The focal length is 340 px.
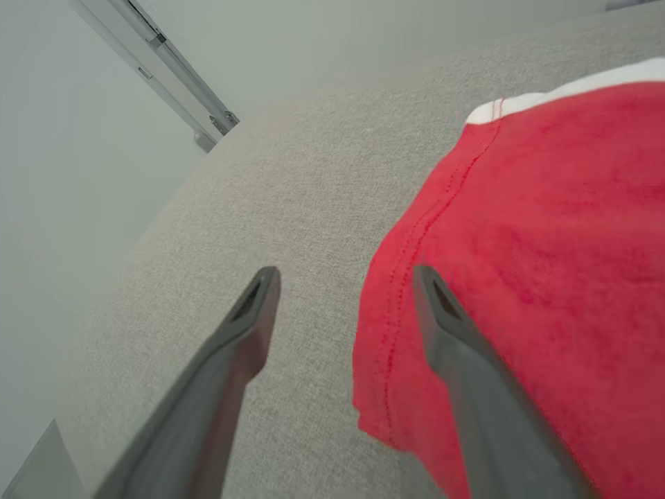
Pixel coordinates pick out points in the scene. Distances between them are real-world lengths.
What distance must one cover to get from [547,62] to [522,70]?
0.055 ft

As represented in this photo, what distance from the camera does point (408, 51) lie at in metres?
0.641

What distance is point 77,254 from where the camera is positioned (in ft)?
2.859

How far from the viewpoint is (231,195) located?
37.7 cm

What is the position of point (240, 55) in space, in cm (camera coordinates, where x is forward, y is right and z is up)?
(86.2, -23.4, 49.5)

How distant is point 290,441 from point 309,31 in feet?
2.546

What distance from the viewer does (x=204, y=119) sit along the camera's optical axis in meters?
1.071

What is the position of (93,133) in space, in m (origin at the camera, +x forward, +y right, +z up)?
(0.863, -0.613, 0.299)

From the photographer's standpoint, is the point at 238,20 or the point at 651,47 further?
the point at 238,20

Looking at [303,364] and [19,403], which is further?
[19,403]

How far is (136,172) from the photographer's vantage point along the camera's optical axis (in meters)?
0.950

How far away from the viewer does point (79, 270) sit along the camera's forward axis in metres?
0.878

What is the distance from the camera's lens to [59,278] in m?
0.848

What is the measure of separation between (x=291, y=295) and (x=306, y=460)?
0.097 meters

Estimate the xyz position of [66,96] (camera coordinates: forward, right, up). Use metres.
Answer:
(0.809, -0.647, 0.372)

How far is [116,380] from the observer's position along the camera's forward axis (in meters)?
0.297

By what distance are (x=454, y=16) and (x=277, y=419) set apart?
649 mm

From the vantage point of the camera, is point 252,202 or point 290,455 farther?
point 252,202

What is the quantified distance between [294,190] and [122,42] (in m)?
0.905

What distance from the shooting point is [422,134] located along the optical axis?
0.262 meters

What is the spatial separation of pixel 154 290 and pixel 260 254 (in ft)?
0.479

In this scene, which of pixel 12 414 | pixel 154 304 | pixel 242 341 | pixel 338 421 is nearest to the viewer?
pixel 242 341

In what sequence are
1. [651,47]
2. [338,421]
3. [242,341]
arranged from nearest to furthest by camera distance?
[242,341] → [338,421] → [651,47]
